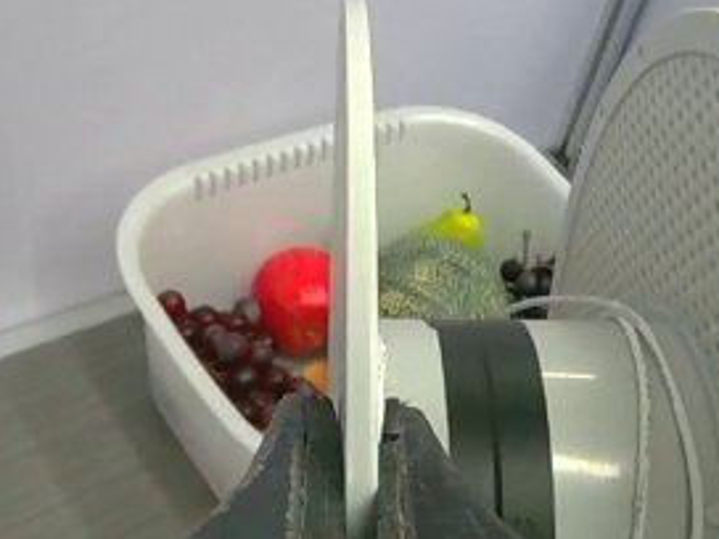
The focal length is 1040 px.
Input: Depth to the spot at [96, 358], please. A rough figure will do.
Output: 77 cm
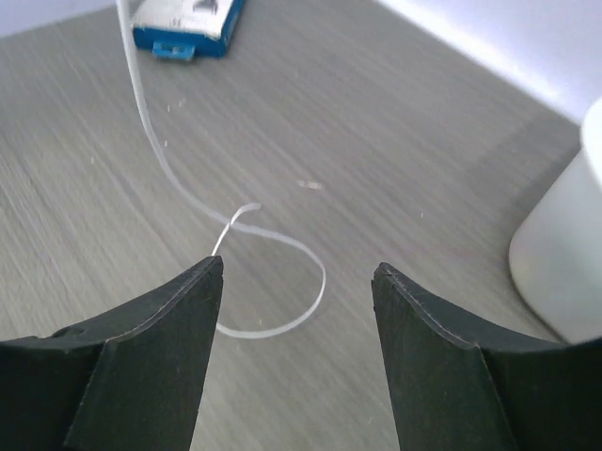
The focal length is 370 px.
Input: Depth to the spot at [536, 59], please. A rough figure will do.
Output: 48 cm
